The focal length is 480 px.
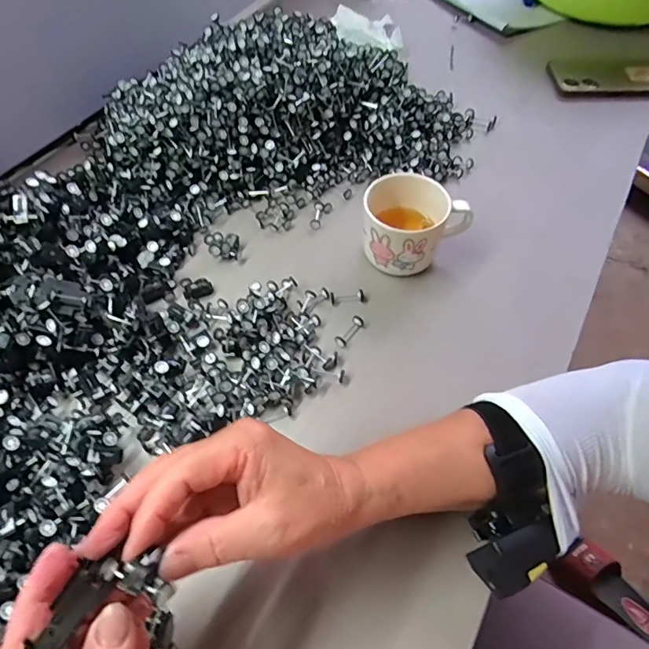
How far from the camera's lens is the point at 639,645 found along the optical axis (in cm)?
46.5

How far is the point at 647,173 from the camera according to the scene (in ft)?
4.924

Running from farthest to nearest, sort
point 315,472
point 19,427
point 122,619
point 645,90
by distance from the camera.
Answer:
point 645,90
point 19,427
point 315,472
point 122,619

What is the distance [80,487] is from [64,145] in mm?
425

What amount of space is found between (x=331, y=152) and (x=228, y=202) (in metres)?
0.123

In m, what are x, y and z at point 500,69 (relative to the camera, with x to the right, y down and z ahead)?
(0.227, -0.329, 0.618)

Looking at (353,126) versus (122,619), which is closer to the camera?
(122,619)

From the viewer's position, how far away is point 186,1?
98.0cm

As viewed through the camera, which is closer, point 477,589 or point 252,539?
point 252,539

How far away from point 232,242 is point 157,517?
28.9cm

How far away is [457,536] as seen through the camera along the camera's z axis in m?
0.309

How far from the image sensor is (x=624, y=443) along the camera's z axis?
29.6cm

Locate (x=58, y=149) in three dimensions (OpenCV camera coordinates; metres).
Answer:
(-0.312, -0.205, 0.562)

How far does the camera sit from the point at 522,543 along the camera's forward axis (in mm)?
285

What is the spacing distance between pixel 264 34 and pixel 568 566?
3.272ft

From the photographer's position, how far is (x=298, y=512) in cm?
24.0

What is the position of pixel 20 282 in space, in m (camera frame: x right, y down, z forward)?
(-0.235, -0.033, 0.371)

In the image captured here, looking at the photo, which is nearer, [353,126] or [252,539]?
[252,539]

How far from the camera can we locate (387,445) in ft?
0.961

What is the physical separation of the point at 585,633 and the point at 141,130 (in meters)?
0.675

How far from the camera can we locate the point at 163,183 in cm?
48.3

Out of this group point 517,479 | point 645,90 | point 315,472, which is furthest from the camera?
point 645,90

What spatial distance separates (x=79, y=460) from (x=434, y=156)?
0.433 metres
